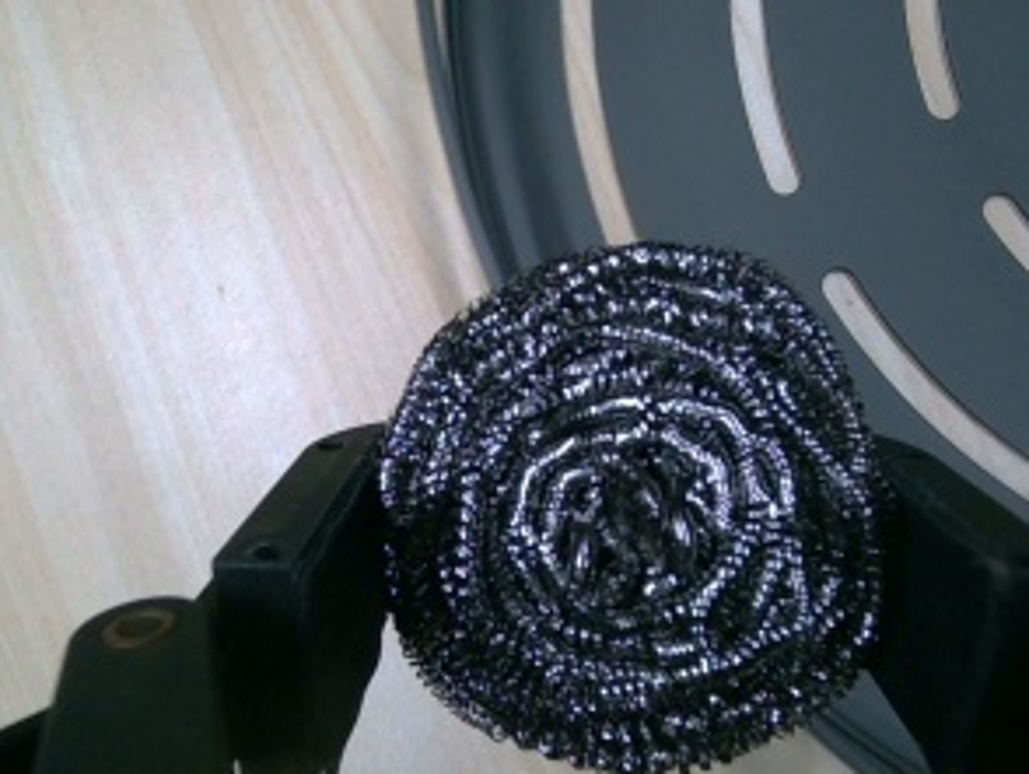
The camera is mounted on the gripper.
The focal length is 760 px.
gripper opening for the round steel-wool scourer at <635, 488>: 4.9 centimetres
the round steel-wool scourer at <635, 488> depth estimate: 7.0 centimetres
